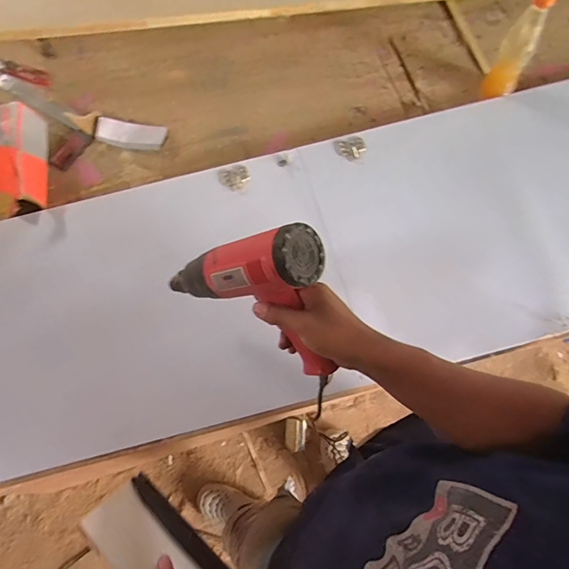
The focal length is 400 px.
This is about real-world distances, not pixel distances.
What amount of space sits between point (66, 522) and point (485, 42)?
1883mm

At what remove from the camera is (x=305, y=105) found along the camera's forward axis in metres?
0.890

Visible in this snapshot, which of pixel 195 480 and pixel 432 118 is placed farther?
pixel 195 480

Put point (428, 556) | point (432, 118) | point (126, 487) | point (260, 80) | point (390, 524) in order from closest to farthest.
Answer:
point (428, 556) < point (390, 524) < point (126, 487) < point (432, 118) < point (260, 80)

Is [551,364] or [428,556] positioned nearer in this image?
[428,556]

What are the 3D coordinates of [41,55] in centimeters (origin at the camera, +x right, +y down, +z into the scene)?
(-57.1, -53.6, 96.0)

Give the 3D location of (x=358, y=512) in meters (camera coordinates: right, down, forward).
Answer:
(0.073, 0.225, 0.389)

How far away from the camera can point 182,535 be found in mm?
555

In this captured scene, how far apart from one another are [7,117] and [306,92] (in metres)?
0.598

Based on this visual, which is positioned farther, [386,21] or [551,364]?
[551,364]

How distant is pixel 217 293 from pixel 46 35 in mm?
799

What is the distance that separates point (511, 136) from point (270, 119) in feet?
1.613

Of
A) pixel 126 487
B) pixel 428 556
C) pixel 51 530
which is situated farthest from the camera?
pixel 51 530

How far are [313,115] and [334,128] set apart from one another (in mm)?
53

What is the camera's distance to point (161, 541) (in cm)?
53.9

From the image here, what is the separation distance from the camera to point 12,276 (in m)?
0.741

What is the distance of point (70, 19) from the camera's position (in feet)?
3.553

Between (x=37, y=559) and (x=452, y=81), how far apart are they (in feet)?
6.161

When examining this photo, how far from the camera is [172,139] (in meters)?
0.847

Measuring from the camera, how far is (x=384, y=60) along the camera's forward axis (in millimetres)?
912

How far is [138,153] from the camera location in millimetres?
837

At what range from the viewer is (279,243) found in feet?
1.356

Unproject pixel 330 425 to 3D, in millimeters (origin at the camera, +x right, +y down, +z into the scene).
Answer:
(168, 519, 1455)
